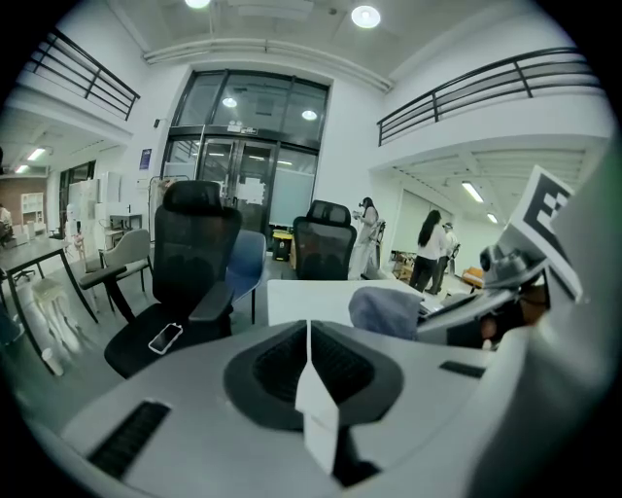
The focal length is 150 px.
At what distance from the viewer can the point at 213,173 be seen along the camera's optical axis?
2558 millimetres

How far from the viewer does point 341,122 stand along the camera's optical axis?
266.2cm

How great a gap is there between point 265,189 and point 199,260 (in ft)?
8.81

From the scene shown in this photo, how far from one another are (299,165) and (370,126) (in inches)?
81.01

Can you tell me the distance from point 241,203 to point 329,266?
2.60m

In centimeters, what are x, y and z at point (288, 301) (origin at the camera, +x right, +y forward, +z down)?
(-6.3, 43.3, 15.9)

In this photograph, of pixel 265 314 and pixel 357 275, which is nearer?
pixel 265 314

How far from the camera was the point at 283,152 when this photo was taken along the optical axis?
2.85 m

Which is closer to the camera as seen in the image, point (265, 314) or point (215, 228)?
point (215, 228)

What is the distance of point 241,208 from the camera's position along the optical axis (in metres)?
2.90

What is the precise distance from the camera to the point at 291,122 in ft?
8.79

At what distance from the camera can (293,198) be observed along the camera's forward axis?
315.5 cm

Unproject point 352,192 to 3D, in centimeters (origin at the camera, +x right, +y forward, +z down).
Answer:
(98.3, 310.7, -128.6)

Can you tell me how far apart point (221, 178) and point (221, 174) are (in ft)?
0.28

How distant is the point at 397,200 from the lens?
346.0 cm

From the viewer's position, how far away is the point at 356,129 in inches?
108.93

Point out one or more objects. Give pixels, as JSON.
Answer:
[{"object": "cloth", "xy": [388, 312]}]

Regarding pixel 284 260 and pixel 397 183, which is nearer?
pixel 284 260
